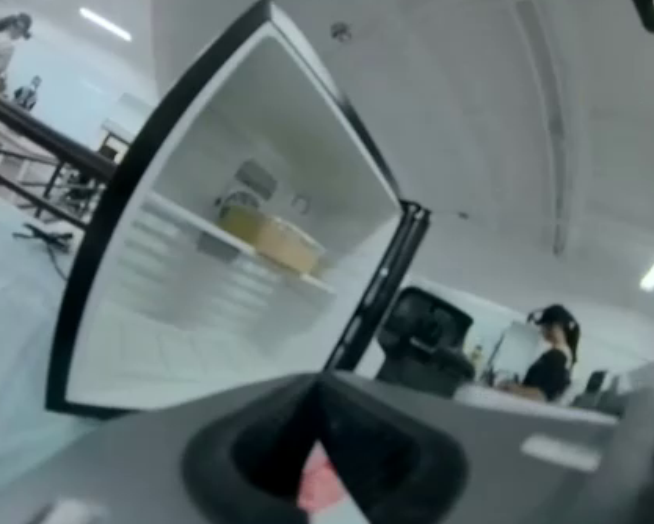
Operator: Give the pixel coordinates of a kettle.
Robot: I don't see any kettle in this image.
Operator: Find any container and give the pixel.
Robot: (272,234)
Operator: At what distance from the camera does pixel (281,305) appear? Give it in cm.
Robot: ~50.5 centimetres
